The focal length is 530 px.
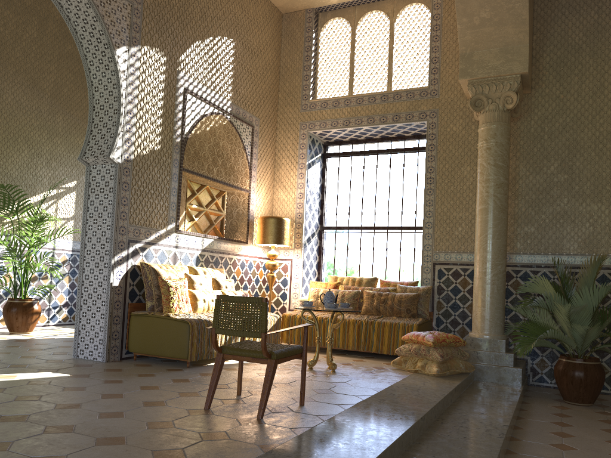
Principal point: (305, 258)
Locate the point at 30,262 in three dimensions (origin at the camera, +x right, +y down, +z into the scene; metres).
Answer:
(-6.04, 0.09, 11.58)

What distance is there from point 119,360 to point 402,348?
4.63m

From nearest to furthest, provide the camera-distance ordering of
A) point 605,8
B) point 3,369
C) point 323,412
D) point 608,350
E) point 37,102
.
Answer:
1. point 323,412
2. point 3,369
3. point 608,350
4. point 605,8
5. point 37,102

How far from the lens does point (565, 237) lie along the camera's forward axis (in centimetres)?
1001

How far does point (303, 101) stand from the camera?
41.4ft

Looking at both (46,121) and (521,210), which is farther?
(46,121)

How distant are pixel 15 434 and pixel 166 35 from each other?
23.7ft

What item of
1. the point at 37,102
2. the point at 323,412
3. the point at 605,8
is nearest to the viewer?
the point at 323,412

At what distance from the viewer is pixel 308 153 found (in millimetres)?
12566

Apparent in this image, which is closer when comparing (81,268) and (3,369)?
(3,369)

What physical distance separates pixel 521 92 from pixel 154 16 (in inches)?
267

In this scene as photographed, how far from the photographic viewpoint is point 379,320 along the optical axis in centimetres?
1020

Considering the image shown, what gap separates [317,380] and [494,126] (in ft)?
19.1

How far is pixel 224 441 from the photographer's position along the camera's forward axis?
4.47 meters

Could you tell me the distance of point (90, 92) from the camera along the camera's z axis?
8.53m

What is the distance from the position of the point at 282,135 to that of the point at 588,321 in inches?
309

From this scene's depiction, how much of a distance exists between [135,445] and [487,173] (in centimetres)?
794

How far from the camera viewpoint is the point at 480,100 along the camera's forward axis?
9.92 m

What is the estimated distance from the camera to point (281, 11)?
1289 cm

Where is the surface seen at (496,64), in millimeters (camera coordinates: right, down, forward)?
(3505, -3565, 9684)

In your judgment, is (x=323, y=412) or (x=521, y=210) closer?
(x=323, y=412)

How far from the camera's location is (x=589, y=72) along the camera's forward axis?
32.9 ft

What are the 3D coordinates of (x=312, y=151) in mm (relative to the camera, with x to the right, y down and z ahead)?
(180, -2581, 12771)
